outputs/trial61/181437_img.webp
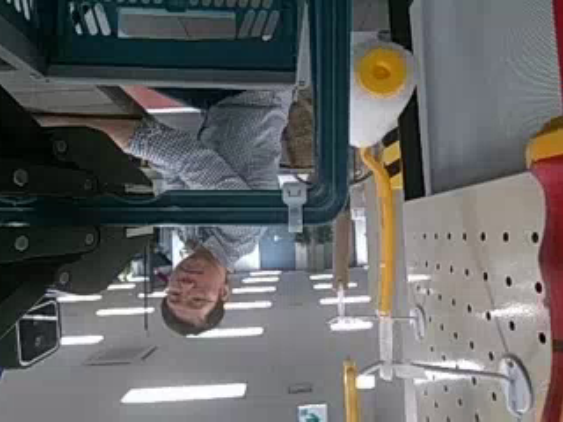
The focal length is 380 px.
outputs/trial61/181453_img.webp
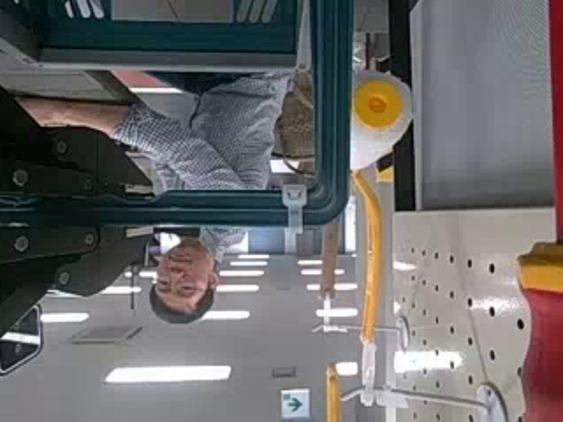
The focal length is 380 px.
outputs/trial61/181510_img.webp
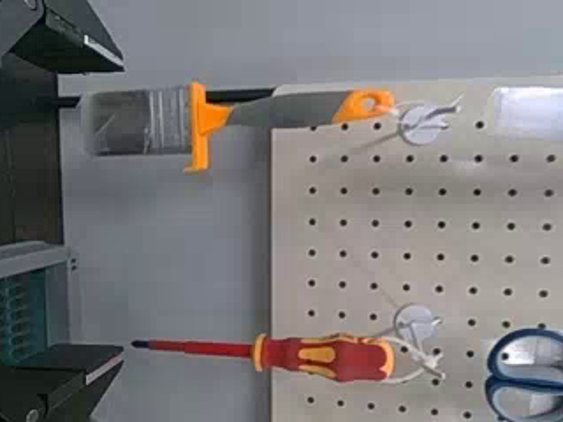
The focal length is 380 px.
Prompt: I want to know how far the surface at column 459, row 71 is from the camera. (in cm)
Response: ~35.0 centimeters.

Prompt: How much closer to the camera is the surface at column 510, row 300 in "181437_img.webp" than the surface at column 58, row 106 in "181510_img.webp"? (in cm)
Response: 20.7 centimeters.

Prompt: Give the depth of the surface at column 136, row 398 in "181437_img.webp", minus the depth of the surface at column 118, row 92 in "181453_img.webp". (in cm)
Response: 259.3 centimeters.

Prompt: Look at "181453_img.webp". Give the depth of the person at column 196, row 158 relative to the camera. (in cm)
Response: ~97.3 centimeters.

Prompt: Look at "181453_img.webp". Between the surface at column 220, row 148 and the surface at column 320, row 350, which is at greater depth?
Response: The surface at column 320, row 350.

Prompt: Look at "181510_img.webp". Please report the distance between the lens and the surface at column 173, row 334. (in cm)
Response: ~43.2 centimeters.

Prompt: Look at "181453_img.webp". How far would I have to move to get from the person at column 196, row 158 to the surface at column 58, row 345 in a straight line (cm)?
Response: ~374.7 centimeters.

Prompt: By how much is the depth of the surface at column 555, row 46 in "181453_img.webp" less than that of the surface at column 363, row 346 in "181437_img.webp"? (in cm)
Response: 337.4 centimeters.

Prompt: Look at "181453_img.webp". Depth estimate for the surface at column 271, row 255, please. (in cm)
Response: ~450.1 centimeters.

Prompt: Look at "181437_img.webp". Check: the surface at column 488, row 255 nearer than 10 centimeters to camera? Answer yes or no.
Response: No.

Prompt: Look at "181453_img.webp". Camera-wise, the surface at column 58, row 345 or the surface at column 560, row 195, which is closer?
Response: The surface at column 560, row 195.

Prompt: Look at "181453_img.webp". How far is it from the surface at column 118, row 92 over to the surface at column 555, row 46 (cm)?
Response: ~89.9 centimeters.

